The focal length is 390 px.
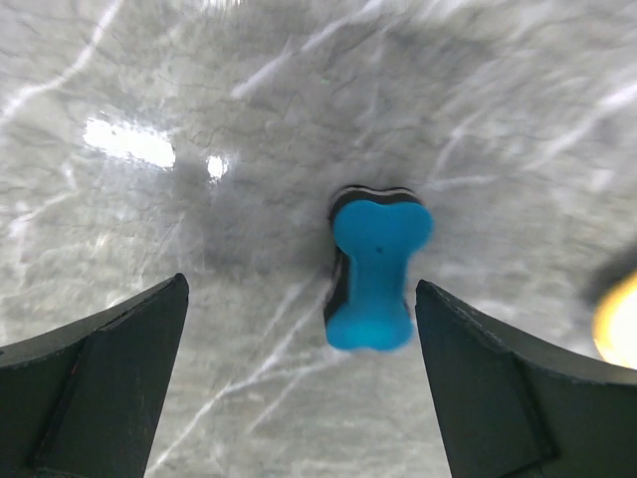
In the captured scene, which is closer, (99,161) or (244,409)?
(99,161)

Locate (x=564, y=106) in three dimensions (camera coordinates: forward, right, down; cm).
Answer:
(15.0, 9.6, -5.3)

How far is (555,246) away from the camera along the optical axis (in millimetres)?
181

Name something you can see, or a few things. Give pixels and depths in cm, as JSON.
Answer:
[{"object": "eraser", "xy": [378, 274], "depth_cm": 15.5}]

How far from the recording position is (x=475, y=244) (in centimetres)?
17.7

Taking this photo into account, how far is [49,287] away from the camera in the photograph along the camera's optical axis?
168mm

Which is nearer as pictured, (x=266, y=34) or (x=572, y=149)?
(x=266, y=34)

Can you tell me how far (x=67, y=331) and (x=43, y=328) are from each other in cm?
11.2

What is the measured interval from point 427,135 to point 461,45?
0.033 m

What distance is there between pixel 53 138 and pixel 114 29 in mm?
46

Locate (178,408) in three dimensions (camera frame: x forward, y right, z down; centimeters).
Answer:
(21.1, -7.6, 9.1)

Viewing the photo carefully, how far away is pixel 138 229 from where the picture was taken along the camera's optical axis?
0.159 m

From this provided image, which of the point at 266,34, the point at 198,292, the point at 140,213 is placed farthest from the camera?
the point at 198,292

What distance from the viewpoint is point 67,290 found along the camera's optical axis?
0.170m

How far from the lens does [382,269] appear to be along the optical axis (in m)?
0.153

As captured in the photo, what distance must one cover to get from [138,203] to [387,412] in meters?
0.177

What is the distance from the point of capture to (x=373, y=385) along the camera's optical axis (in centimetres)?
21.6

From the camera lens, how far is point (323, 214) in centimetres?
16.3
